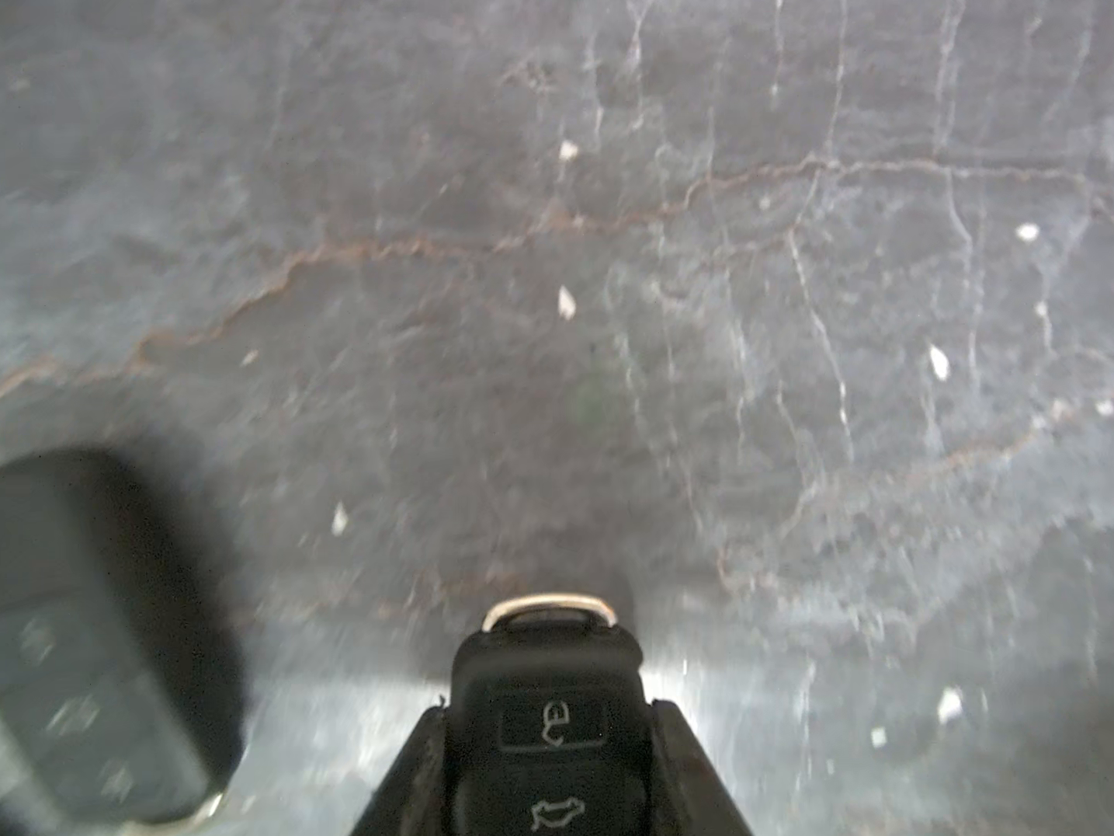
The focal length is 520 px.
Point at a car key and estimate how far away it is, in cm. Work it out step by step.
Position in the image: (98, 658)
Edges: (7, 464), (175, 820)
Apparent size = sqrt((175 - 7)^2 + (820 - 464)^2) = 394 px
Physical size ≈ 6.3 cm
Depth = focal length * physical size / apparent size = 520 * 6.3 / 394 = 8.3 cm
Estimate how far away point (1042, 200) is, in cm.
9.4
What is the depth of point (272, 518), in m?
0.099
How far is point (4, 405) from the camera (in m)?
0.094
